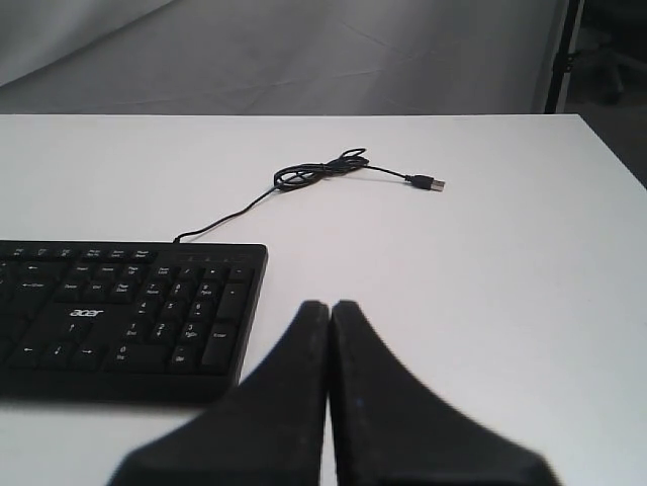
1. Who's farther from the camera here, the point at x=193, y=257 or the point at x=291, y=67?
The point at x=291, y=67.
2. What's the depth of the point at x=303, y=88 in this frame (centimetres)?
111.8 cm.
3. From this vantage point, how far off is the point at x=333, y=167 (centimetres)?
55.3 cm.
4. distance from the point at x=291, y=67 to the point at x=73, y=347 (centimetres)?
89.1 cm.
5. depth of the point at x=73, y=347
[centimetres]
31.7 cm.
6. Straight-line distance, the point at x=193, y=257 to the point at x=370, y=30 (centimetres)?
81.9 cm.
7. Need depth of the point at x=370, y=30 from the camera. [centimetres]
105.7 cm.
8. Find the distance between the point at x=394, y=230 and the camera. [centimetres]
46.3 cm.
